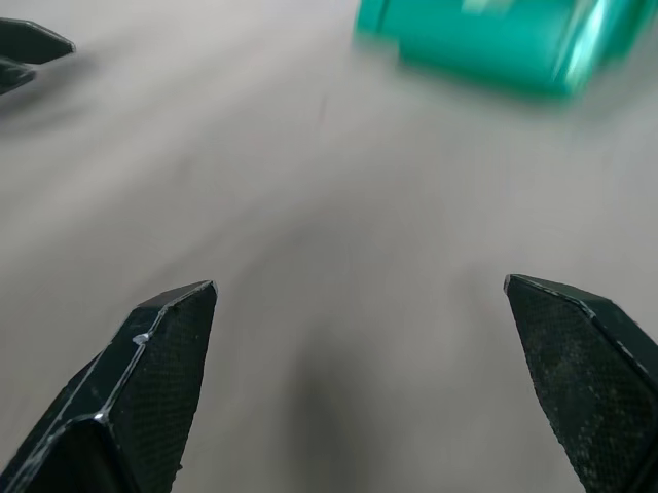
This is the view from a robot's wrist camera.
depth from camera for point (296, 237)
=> 152 mm
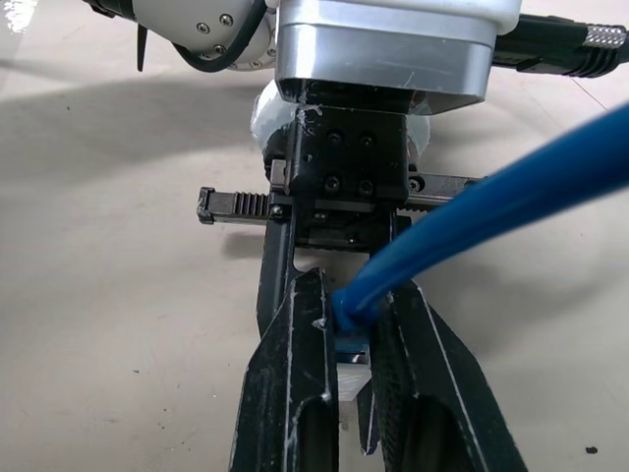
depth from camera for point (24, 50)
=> 240 mm
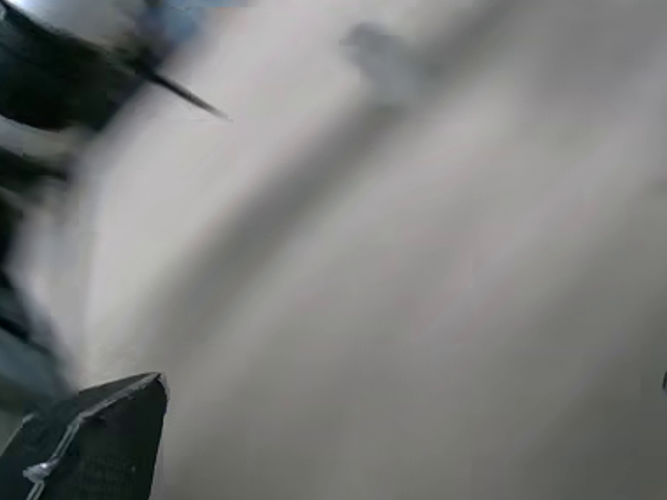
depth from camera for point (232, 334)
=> 274 mm
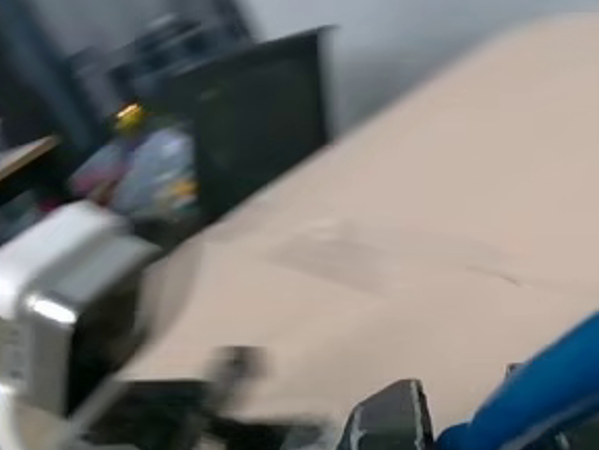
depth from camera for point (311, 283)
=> 518 mm
